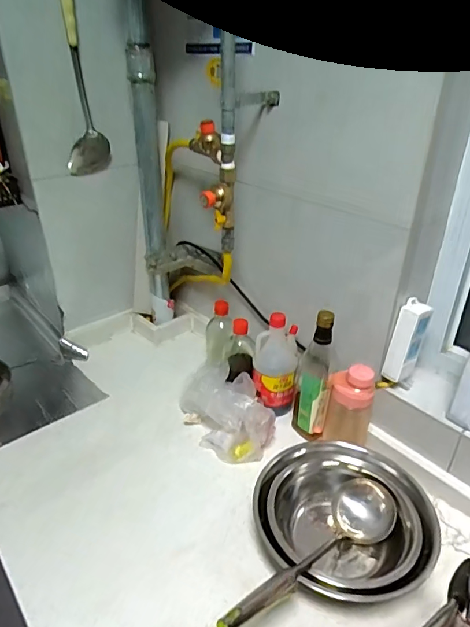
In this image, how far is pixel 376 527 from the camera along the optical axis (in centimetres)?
67.3

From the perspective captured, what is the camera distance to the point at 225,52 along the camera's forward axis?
687 millimetres

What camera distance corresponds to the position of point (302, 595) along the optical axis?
0.60 metres

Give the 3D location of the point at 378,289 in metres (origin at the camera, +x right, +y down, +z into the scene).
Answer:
(0.247, -0.041, 0.782)

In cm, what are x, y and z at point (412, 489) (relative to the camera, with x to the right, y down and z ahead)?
(25.0, 24.8, 64.1)

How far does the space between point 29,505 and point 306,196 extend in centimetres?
70.4

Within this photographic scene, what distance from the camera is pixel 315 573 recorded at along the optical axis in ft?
2.12

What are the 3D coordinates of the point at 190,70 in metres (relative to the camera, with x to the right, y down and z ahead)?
(-0.095, -0.517, 0.964)

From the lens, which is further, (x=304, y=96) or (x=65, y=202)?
(x=65, y=202)

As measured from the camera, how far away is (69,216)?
97.9 cm

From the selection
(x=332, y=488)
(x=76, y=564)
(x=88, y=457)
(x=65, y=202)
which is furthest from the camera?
(x=65, y=202)

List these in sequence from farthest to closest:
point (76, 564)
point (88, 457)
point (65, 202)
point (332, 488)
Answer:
point (65, 202) → point (88, 457) → point (332, 488) → point (76, 564)

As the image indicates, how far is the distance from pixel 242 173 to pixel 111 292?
438 millimetres

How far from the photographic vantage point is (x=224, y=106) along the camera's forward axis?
721 mm

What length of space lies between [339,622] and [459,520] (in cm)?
23.8

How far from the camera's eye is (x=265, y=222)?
3.024 feet

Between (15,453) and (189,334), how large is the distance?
19.02 inches

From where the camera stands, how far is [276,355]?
82.9cm

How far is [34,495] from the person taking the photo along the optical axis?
726 mm

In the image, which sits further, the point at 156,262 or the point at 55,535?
the point at 156,262

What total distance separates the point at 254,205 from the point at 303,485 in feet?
1.76

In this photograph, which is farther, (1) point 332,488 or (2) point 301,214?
(2) point 301,214

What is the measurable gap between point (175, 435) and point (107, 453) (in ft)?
0.41
